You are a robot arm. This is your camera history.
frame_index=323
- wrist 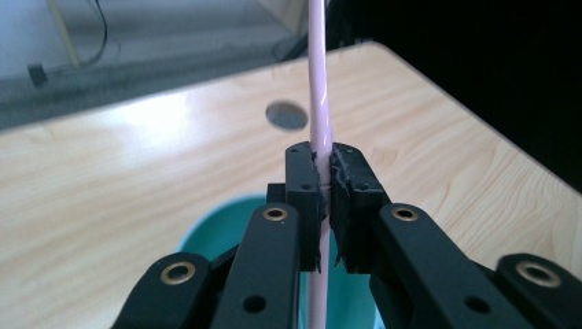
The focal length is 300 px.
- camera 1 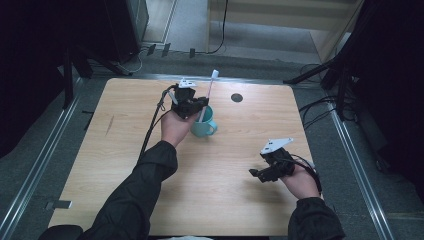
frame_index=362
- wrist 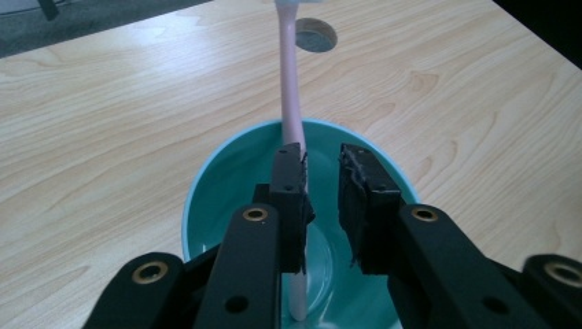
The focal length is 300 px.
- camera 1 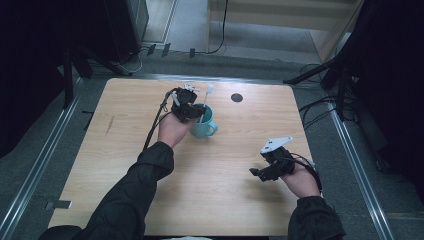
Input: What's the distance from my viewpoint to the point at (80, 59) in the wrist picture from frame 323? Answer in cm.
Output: 128.7 cm
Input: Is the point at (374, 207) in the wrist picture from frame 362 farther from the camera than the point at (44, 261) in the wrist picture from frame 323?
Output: Nope
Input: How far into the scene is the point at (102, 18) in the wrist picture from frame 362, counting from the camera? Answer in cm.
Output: 114.4 cm
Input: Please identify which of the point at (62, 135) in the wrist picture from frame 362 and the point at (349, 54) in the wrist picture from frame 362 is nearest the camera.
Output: The point at (62, 135) in the wrist picture from frame 362
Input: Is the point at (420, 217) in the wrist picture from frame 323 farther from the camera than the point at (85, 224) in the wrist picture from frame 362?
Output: Nope
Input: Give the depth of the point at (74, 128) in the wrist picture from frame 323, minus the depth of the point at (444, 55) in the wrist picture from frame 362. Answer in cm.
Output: -4.9 cm
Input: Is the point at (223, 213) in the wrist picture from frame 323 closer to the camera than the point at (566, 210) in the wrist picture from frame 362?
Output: Yep
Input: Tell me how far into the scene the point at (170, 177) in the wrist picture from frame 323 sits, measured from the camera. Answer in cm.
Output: 26.2 cm
